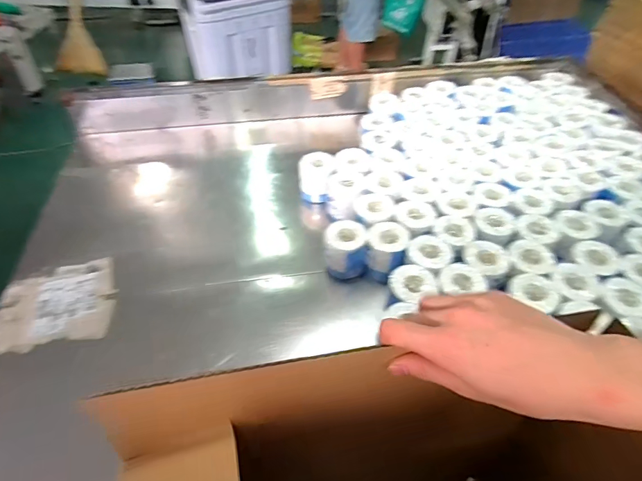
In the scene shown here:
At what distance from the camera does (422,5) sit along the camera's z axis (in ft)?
7.58

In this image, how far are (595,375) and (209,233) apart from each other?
146.4 cm

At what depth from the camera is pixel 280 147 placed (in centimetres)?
155.5

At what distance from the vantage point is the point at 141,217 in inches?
56.51

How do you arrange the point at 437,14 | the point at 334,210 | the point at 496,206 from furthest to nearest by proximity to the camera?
the point at 437,14 > the point at 334,210 > the point at 496,206

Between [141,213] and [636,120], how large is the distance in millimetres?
1625

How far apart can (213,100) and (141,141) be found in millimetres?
319

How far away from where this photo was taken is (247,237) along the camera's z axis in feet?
5.32

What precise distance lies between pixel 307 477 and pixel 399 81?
1249 mm

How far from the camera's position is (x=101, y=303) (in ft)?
3.04

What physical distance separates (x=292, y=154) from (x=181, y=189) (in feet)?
1.44

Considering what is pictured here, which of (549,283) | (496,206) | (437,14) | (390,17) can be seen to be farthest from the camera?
(390,17)

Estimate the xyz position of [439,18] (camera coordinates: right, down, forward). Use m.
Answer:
(0.658, -1.230, 2.230)

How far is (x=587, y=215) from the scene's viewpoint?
0.95 m

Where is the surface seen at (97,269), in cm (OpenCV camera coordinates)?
(-55.8, 7.4, 100.6)

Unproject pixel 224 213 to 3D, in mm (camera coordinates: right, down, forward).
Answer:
(-378, -104, 1576)

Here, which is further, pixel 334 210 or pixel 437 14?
pixel 437 14

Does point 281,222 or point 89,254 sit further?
point 281,222

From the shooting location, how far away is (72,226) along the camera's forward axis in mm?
1262

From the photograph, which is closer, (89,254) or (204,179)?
(89,254)

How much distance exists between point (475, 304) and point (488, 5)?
2.33 m

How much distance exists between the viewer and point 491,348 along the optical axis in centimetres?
25.7

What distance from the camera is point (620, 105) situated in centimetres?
123.7
